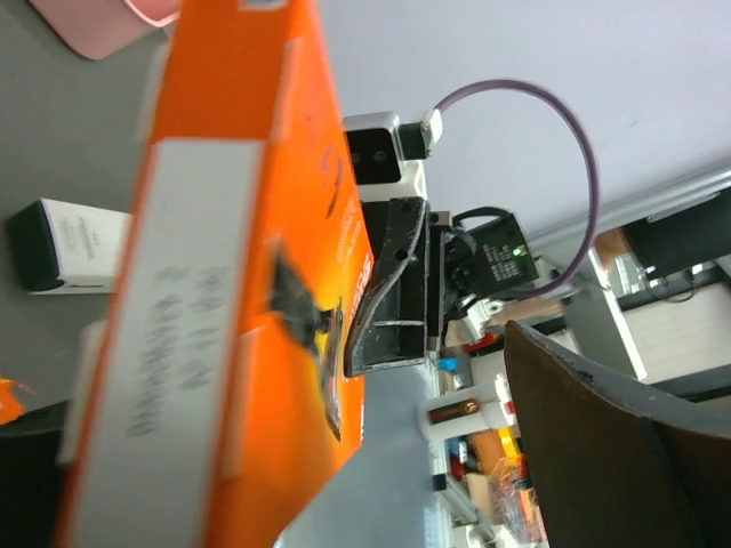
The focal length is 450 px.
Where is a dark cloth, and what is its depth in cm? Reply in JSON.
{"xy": [693, 236], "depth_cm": 77.5}
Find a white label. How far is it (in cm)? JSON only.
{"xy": [145, 476], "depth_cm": 5.7}
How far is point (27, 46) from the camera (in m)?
0.369
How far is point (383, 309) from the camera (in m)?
0.243
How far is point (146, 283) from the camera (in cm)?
6.4
